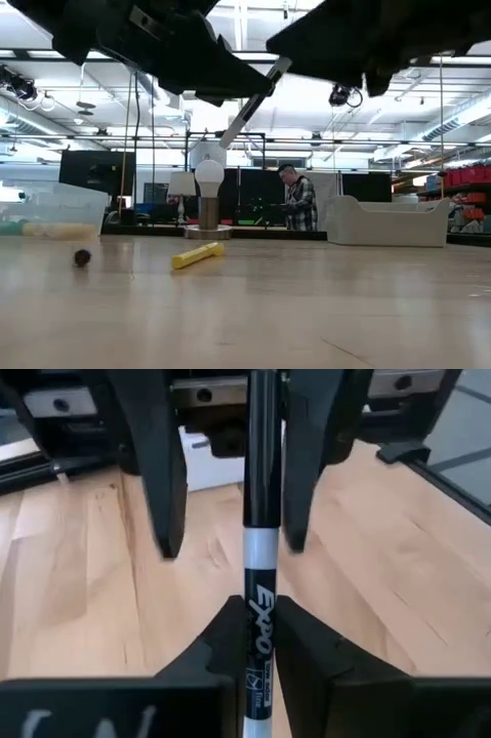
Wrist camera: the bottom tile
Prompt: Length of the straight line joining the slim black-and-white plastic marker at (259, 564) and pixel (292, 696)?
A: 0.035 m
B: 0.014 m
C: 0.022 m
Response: A

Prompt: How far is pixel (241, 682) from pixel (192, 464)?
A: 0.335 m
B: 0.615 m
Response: A

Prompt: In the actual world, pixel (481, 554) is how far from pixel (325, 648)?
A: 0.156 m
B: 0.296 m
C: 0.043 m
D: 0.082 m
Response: B

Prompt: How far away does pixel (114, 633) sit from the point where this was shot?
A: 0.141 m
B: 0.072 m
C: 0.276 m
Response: C

